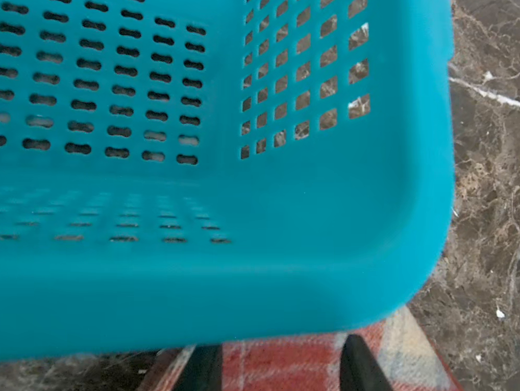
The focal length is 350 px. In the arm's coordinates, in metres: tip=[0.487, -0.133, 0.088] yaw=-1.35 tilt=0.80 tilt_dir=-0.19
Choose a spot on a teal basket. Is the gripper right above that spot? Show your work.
Teal basket: at (119, 125)
Spot straight below the gripper: (216, 319)
Offset right in the picture ≈ -0.048 m
Offset up in the picture ≈ 0.079 m
Picture right, in the arm's axes = (cos(yaw), sin(yaw)) = (cos(-1.35), sin(-1.35)) = (0.219, -0.976)
Picture up, in the arm's axes = (-sin(yaw), cos(yaw)) = (0.976, 0.219)
Move = offset right · picture right + offset up · picture up = -0.048 · (0.219, -0.976) + 0.079 · (0.976, 0.219) = (0.067, 0.064) m
New position = tip + move = (0.487, -0.133) + (0.067, 0.064) = (0.554, -0.069) m
Length of the move = √(0.067² + 0.064²) = 0.093 m
Lined up (within 0.02 m)? 0.093 ≥ 0.02, so no
